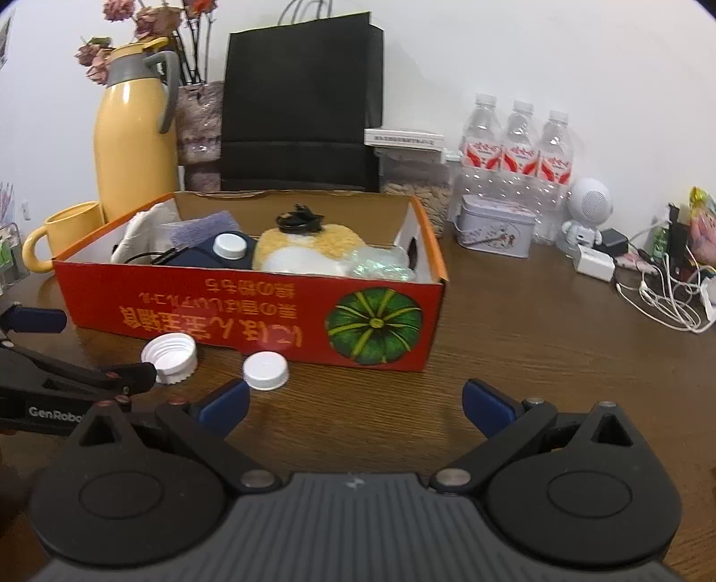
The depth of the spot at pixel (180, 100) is 44 cm.
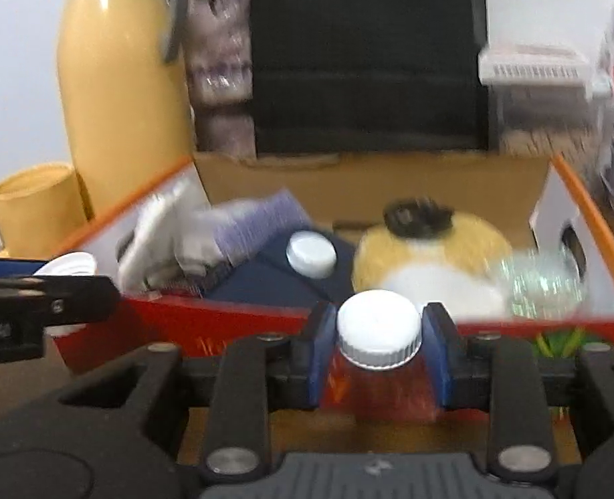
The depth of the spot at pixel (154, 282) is 35 cm.
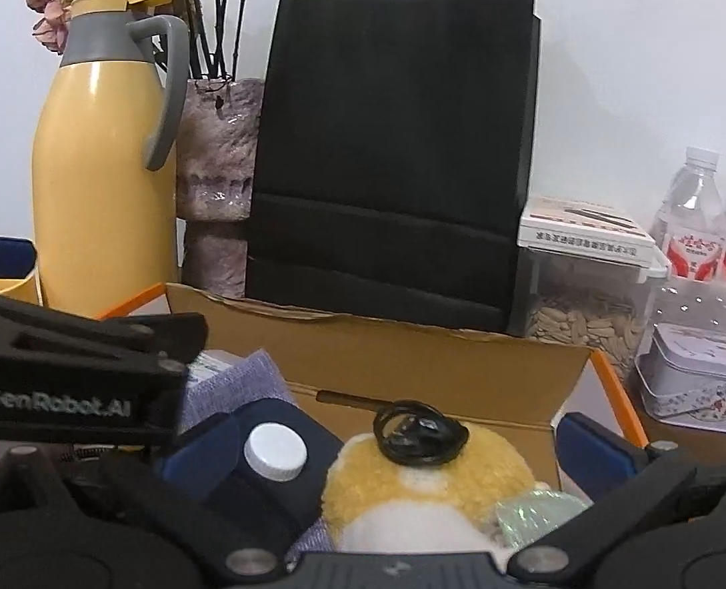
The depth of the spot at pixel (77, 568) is 5 cm.
